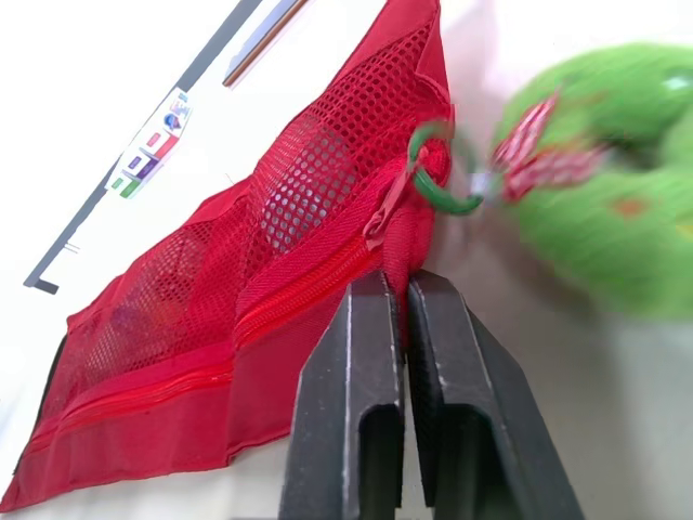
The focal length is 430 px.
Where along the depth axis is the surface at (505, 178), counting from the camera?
9.0 cm.
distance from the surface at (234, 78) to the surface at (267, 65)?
11.7 cm.
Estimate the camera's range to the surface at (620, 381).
7.8 cm.
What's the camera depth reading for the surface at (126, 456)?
18.9 cm.
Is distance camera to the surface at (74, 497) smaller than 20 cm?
No.
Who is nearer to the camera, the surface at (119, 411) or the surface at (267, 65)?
The surface at (119, 411).
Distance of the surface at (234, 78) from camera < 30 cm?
No.
